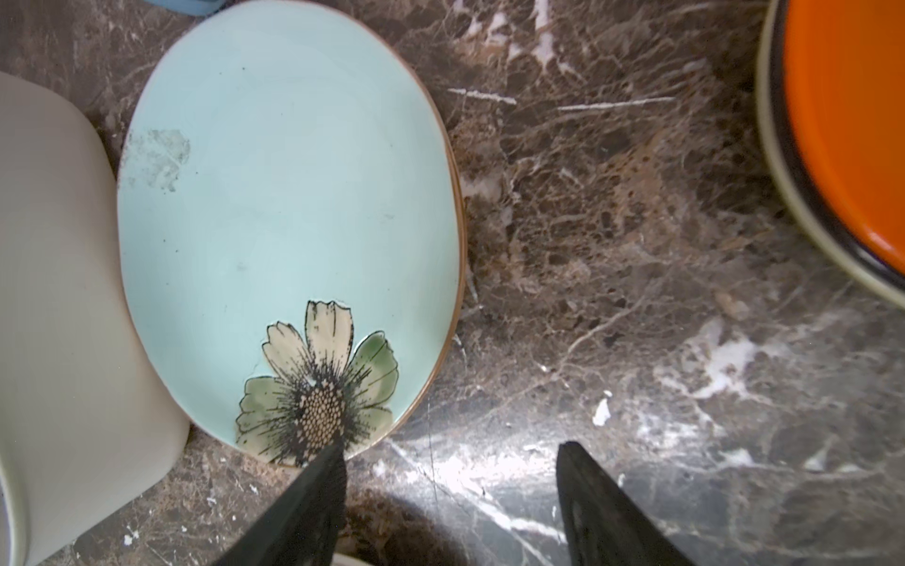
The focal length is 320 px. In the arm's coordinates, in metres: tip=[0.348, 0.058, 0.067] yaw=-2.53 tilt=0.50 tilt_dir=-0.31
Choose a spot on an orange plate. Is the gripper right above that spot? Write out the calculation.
Orange plate: at (827, 79)
Where the gripper would land: (486, 389)
Error right in the picture: about 0.093 m
Error up in the picture: about 0.098 m
Picture right, in the arm's axes = (cos(yaw), sin(yaw)) = (cos(-2.53), sin(-2.53)) = (-0.819, -0.574)
Picture up, in the arm's axes = (-sin(yaw), cos(yaw)) = (0.574, -0.819)
Move = error right * picture right + error up * picture up = 0.093 * (-0.819, -0.574) + 0.098 * (0.574, -0.819) = (-0.020, -0.134) m
Goal = tip + move = (0.348, 0.058) + (-0.020, -0.134) = (0.328, -0.076) m
Length of the move = sqrt((-0.020)^2 + (-0.134)^2) = 0.135 m
Lined up (within 0.02 m)? 0.135 >= 0.02, so no
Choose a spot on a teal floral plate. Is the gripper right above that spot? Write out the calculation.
Teal floral plate: at (293, 222)
Where the gripper would land: (486, 389)
Error right in the picture: about -0.095 m
Error up in the picture: about 0.072 m
Picture right, in the arm's axes = (cos(yaw), sin(yaw)) = (cos(-2.53), sin(-2.53)) = (-0.819, -0.574)
Picture up, in the arm's axes = (-sin(yaw), cos(yaw)) = (0.574, -0.819)
Move = error right * picture right + error up * picture up = -0.095 * (-0.819, -0.574) + 0.072 * (0.574, -0.819) = (0.119, -0.004) m
Goal = tip + move = (0.348, 0.058) + (0.119, -0.004) = (0.467, 0.054) m
Length of the move = sqrt(0.119^2 + (-0.004)^2) = 0.119 m
Lined up (within 0.02 m)? 0.119 >= 0.02, so no
